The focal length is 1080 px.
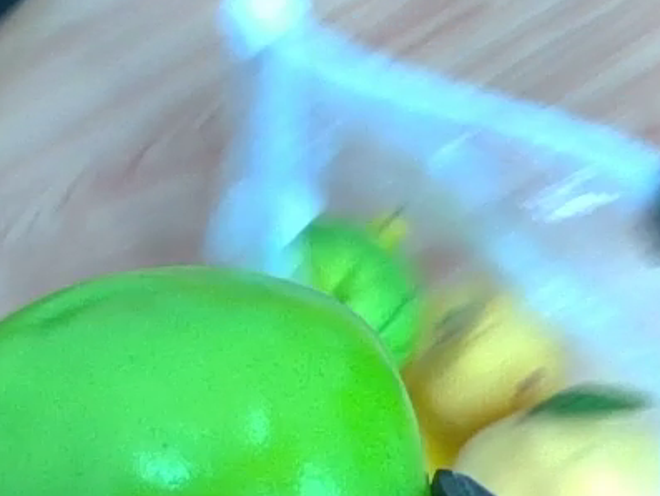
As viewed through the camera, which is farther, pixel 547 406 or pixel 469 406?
pixel 469 406

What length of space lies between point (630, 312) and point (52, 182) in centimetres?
26.4

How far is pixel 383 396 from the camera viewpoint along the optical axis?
13.3 cm

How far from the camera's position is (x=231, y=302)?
5.23 inches

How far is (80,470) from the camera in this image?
0.116m

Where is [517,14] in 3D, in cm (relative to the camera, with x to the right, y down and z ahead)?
(8.6, -10.9, 54.0)

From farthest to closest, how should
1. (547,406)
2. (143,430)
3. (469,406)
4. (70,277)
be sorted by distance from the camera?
(70,277)
(469,406)
(547,406)
(143,430)

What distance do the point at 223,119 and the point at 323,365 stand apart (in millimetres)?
376

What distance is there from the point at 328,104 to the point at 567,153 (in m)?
0.062

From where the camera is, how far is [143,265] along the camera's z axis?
1.549ft

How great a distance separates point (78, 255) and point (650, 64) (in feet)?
0.941

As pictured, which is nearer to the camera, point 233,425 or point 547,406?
point 233,425

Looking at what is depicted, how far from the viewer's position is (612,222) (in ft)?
0.976

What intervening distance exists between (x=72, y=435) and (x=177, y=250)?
0.362m

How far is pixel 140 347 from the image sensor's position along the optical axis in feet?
0.406

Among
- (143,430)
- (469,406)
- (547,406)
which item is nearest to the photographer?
(143,430)

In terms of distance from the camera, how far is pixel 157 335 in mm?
125

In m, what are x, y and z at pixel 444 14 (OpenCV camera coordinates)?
(0.051, -0.108, 0.532)

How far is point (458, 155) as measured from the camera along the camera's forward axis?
299 millimetres

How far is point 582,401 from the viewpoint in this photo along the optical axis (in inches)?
14.25

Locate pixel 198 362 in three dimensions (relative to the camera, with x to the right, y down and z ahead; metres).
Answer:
(-0.015, 0.013, 0.123)

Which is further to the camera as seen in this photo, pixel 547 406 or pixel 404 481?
pixel 547 406

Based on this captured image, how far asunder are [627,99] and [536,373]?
0.196 meters
